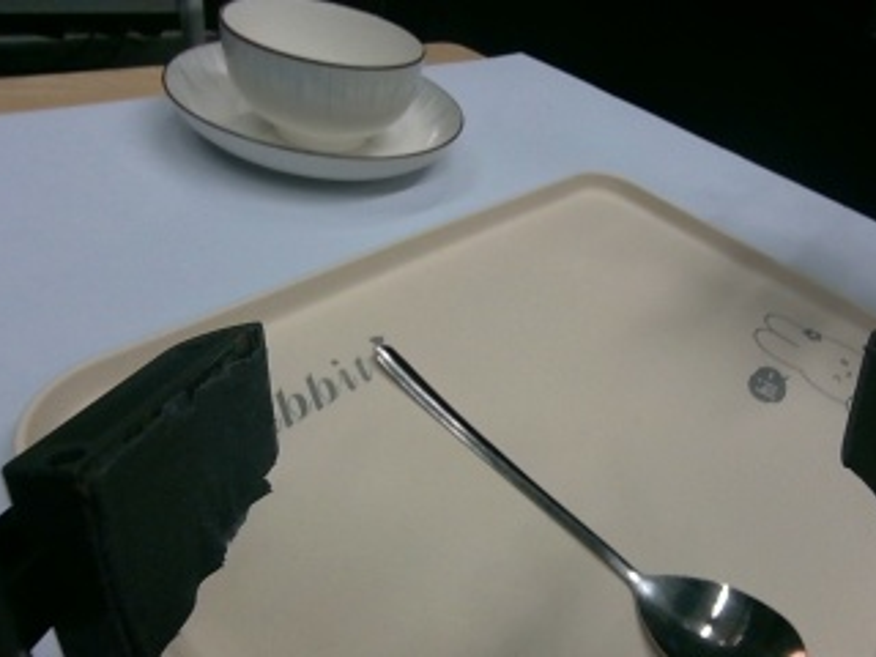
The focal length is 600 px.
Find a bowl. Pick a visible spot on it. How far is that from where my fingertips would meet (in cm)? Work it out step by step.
Where the fingertips would meet: at (554, 368), depth ≈ 11.4 cm
Bowl: at (316, 75), depth ≈ 30.8 cm
Forward = object depth − fingertip depth = 30.8 − 11.4 = 19.4 cm
Right of the fingertips ≈ -10.7 cm
Down from the fingertips ≈ -14.0 cm
Distance = √(forward² + right² + down²) = √(19.4² + (-10.7)² + (-14.0)²) = 26.2 cm
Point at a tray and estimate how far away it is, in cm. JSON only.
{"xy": [647, 359], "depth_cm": 29.5}
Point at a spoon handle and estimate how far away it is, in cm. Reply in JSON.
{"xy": [395, 368], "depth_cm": 25.0}
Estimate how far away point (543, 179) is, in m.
0.44
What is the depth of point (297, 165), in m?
0.32
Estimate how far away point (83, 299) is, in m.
0.24
